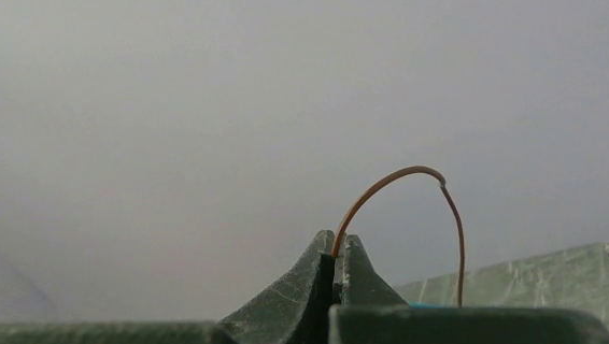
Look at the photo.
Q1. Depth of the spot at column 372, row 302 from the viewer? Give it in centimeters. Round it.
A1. 9 centimeters

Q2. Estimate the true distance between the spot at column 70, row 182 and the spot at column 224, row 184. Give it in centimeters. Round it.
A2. 28 centimeters

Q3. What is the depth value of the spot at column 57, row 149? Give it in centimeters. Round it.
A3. 85 centimeters

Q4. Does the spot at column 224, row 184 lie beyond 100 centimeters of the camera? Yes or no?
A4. No

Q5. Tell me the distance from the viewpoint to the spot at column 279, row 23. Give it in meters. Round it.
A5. 0.67 meters

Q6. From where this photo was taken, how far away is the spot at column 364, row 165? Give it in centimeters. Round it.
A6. 77 centimeters

